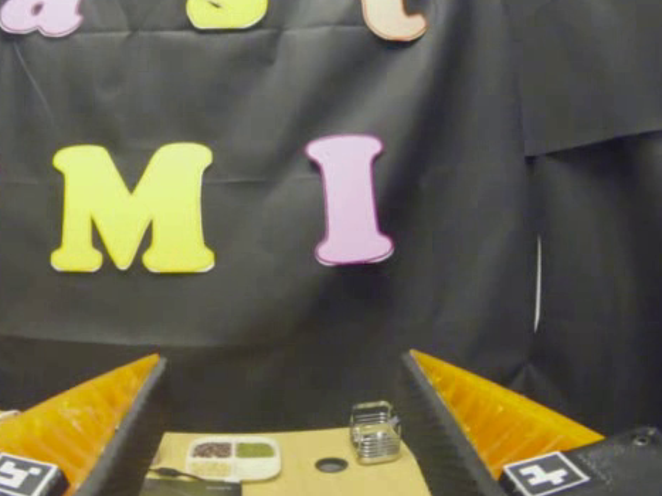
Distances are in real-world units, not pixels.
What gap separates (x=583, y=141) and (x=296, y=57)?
26.59 inches

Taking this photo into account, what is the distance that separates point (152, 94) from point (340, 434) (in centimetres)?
90.7

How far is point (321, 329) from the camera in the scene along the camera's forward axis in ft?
3.185

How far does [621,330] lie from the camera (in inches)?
29.35

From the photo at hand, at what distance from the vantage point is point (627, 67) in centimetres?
66.8

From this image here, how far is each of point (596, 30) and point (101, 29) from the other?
3.713 feet

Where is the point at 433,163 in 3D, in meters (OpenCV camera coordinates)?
(0.238, -0.213, 1.015)

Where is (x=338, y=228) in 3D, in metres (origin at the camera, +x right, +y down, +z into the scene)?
(0.016, -0.045, 0.968)

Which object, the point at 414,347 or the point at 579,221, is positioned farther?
the point at 414,347

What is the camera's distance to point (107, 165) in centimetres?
89.2

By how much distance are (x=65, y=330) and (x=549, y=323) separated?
1.072 meters

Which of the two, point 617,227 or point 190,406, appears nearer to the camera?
point 617,227

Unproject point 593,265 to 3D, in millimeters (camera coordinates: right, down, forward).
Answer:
(541, 60, 829)

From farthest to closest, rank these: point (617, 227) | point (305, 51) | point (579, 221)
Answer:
point (305, 51), point (579, 221), point (617, 227)

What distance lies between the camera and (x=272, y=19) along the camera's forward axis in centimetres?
96.1

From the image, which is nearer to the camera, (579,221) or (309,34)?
(579,221)

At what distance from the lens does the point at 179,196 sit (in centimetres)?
92.7

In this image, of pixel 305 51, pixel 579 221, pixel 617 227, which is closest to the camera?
pixel 617 227

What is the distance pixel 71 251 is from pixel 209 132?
0.428 meters

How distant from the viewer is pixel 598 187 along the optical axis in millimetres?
805

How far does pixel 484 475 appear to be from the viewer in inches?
3.28

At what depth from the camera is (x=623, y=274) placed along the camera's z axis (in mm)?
749

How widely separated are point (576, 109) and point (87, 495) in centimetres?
102.7
